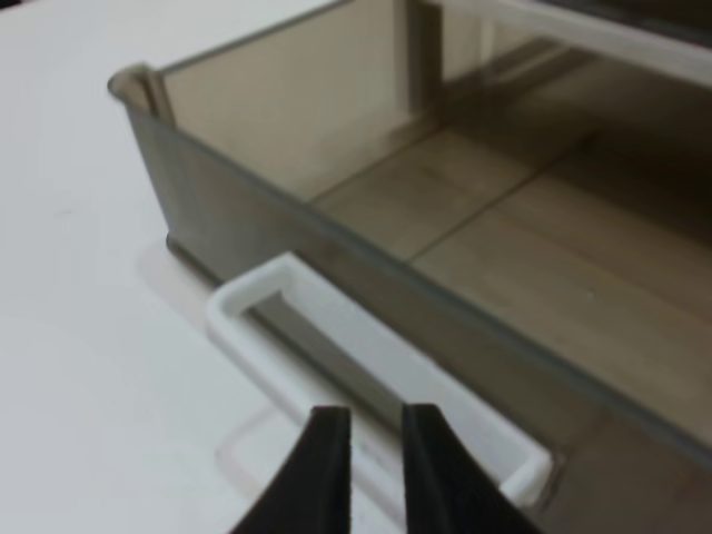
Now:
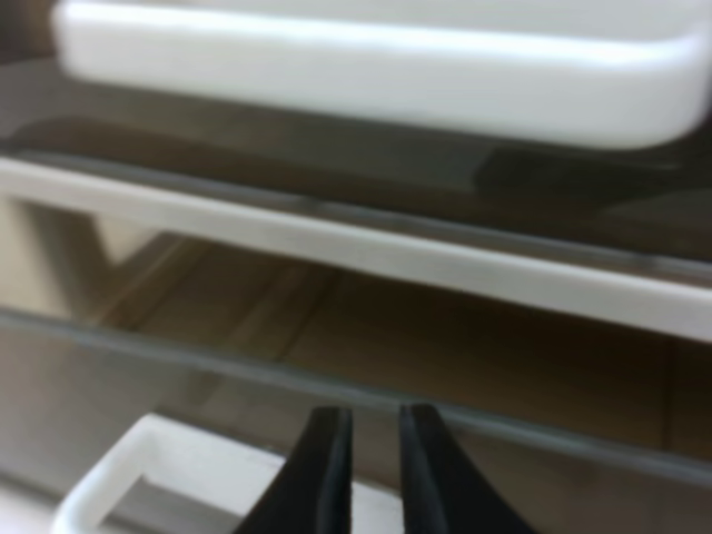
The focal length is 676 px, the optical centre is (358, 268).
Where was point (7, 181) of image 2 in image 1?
out of view
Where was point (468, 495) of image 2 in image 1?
on the gripper
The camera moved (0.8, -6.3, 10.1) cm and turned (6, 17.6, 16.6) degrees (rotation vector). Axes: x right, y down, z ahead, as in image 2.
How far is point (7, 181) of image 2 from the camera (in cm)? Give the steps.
Match in image 1: out of view, so can't triangulate
Estimated depth ≈ 20.6 cm
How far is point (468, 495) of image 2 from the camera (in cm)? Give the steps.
Match in image 1: it moves with the camera, so can't triangulate
Estimated depth ≈ 8.6 cm
